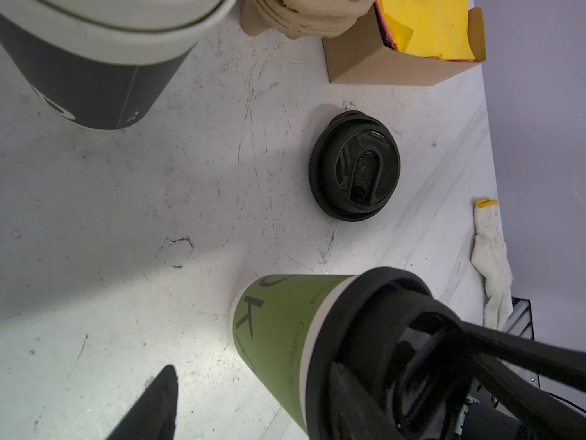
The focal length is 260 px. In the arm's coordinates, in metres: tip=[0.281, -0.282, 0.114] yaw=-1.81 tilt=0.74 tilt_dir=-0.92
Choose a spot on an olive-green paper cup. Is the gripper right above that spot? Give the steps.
Olive-green paper cup: pixel (272, 338)
Where the gripper would land: (184, 320)
Gap right in the image ≈ 0.026 m
Gap up in the image ≈ 0.002 m
Image right, in the arm's axes = (cos(yaw), sin(yaw)) = (cos(-1.81), sin(-1.81)) = (-0.237, -0.972)
Image up, in the arm's axes = (-sin(yaw), cos(yaw)) = (0.972, -0.237)
Move = gap right * image right + gap up * image up = 0.026 * (-0.237, -0.972) + 0.002 * (0.972, -0.237) = (-0.004, -0.026) m
New position = tip + move = (0.281, -0.282) + (-0.004, -0.026) = (0.277, -0.308) m
Distance to move = sqrt((-0.004)^2 + (-0.026)^2) = 0.026 m
Lined up (within 0.02 m)? 0.026 >= 0.02, so no
